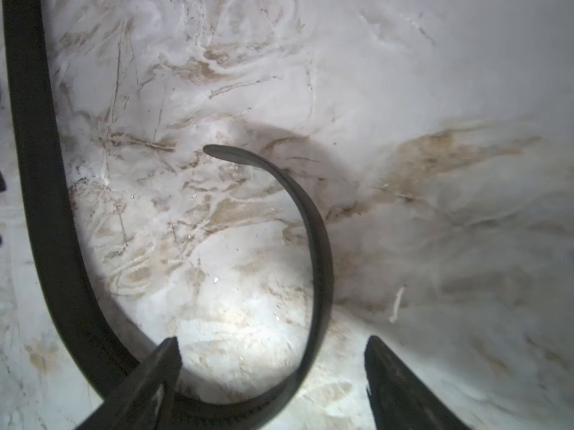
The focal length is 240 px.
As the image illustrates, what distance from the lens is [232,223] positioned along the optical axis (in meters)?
0.162

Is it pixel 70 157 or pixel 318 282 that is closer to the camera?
pixel 318 282

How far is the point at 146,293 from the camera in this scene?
183mm

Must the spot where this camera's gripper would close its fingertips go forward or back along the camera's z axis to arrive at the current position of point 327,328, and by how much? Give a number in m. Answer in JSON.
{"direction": "forward", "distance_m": 0.042}

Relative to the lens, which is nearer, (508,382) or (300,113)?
(508,382)

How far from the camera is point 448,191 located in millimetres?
124

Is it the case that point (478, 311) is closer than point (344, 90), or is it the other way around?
point (478, 311)

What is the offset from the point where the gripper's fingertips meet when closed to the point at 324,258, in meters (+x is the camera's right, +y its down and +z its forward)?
(0.026, -0.027, 0.043)

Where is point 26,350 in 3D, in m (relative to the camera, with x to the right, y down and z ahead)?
(-0.267, 0.130, 0.230)

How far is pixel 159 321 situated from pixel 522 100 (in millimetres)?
247

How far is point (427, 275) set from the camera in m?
0.124

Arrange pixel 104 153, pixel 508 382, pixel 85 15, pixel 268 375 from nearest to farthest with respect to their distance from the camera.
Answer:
pixel 508 382, pixel 268 375, pixel 104 153, pixel 85 15

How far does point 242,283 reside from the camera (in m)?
0.157

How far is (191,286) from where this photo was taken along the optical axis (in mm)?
170

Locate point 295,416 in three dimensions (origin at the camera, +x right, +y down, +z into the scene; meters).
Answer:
(0.005, 0.108, 0.140)

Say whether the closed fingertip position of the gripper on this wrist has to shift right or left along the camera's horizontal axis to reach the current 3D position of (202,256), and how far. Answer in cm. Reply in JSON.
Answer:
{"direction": "left", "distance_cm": 5.5}

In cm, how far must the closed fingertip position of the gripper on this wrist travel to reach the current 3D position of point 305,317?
5.0

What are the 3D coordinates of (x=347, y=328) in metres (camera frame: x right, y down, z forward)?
(0.033, 0.058, 0.134)

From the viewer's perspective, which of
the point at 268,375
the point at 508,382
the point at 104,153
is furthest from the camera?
the point at 104,153

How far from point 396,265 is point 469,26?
0.385ft

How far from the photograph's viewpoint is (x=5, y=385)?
238 mm

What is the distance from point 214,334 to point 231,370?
0.023 m

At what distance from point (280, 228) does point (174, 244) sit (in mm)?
85

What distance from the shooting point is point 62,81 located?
0.241 m

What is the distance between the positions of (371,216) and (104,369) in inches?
8.50

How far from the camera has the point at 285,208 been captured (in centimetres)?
15.0

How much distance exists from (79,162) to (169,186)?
4.71 inches
